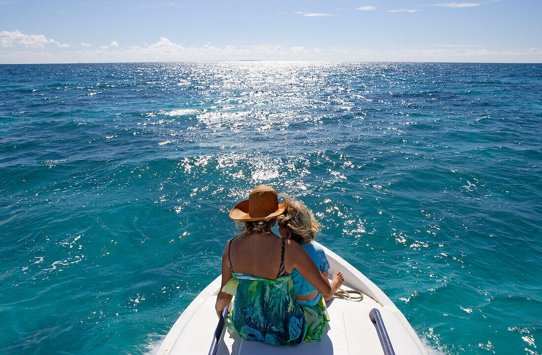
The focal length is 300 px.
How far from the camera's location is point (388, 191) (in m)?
9.83

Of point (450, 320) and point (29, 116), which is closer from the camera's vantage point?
point (450, 320)

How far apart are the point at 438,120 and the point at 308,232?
2079cm

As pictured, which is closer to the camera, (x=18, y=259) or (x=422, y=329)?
(x=422, y=329)

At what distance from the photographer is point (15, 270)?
6.41 meters

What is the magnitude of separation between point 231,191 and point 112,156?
21.8 feet

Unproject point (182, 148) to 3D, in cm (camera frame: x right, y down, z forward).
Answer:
(-422, -140, 1419)

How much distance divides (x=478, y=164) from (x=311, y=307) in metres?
11.8

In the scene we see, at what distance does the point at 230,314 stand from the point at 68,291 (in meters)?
4.60

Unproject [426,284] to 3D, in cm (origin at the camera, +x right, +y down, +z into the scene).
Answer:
(314, 215, 600)

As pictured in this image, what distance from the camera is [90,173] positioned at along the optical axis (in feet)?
36.9

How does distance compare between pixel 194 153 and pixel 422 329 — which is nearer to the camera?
pixel 422 329

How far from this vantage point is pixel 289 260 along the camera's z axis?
2539 millimetres

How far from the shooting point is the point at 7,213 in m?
8.45

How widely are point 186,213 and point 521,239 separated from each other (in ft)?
28.6

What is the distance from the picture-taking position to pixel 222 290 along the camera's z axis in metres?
2.82

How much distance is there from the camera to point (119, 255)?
7031 mm

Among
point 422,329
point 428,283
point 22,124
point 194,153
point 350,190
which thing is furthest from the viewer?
point 22,124

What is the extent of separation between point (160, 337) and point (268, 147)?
10.3 meters

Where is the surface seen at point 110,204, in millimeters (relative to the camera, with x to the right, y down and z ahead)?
(-4897, 820, 9070)

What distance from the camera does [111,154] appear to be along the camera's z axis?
13.4m

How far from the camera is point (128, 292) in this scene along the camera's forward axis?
5984 mm

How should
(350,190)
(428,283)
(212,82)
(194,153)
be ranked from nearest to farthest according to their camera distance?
1. (428,283)
2. (350,190)
3. (194,153)
4. (212,82)
